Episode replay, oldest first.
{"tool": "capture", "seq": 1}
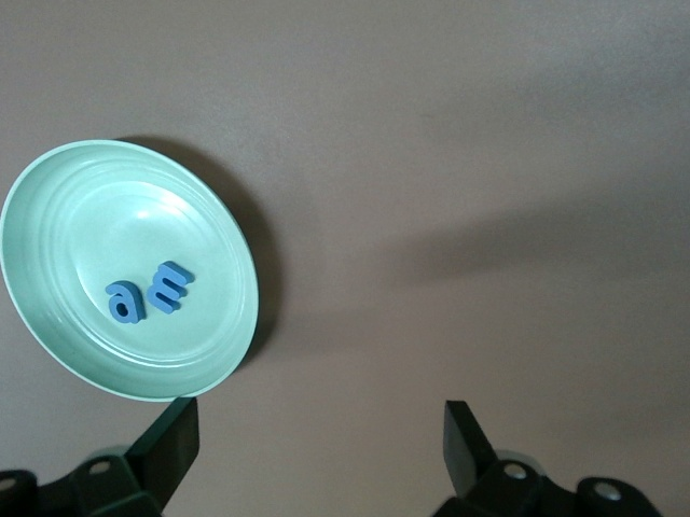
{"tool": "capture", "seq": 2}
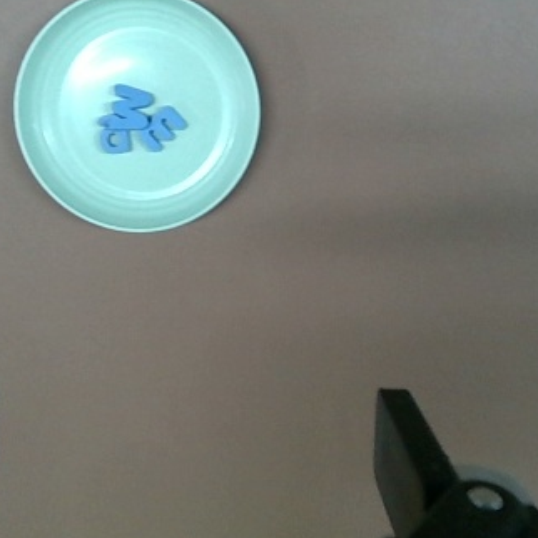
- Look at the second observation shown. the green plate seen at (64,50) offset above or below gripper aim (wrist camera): 13 cm up
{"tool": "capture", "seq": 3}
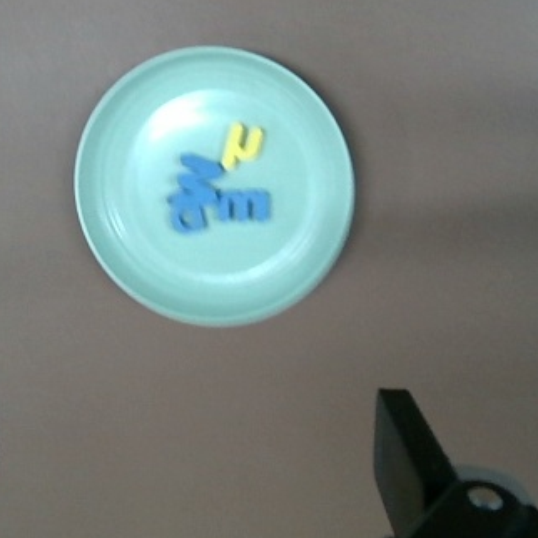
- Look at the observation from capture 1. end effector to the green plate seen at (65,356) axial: 16 cm
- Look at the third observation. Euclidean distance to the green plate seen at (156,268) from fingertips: 33 cm
